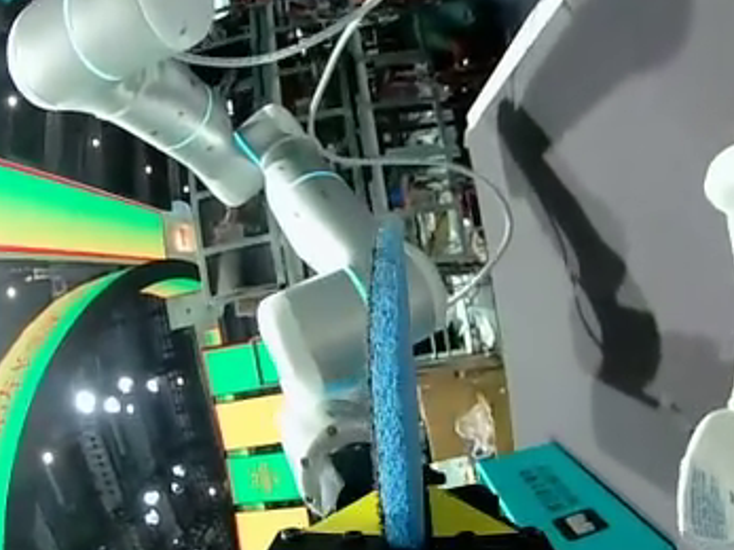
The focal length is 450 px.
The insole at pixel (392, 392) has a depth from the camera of 8.9 cm.
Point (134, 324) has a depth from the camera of 591.4 cm.
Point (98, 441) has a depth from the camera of 480.2 cm.
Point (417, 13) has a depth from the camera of 235.5 cm.
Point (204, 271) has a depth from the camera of 224.4 cm.
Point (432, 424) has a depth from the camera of 302.0 cm.
